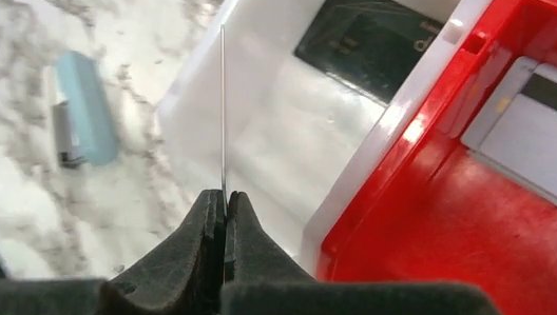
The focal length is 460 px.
- Is the spot at pixel (283,227) nearer to the camera than the spot at pixel (536,33), or the other way round?
= spot at pixel (536,33)
- Estimate the distance from the camera to the spot at pixel (235,161). Give it in centimeters. Just the number.
= 31.8
- distance from the spot at pixel (364,180) to the spot at pixel (319,19)? Give it in centimeters. Just the number.
= 13.8
- Which of these two is further from the camera: the spot at pixel (496,14), the spot at pixel (534,291)?
= spot at pixel (534,291)
